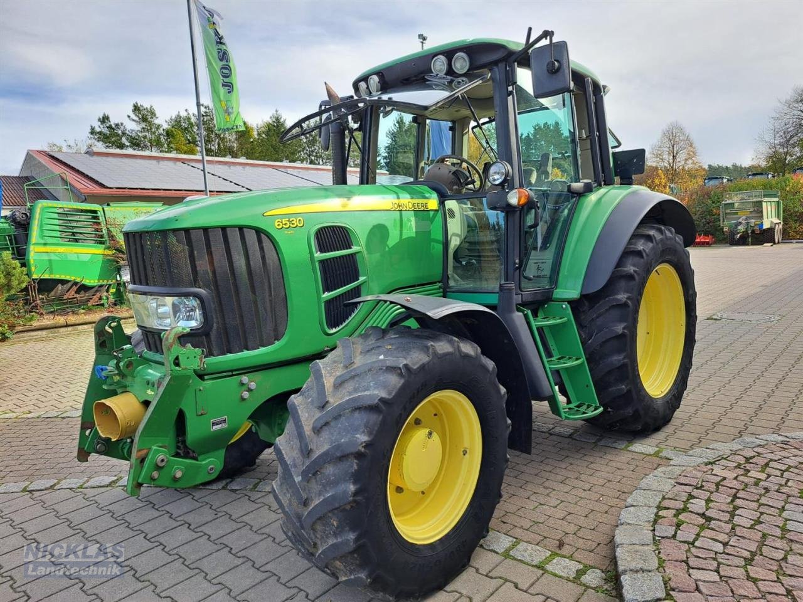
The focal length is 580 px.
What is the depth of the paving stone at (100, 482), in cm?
409.4
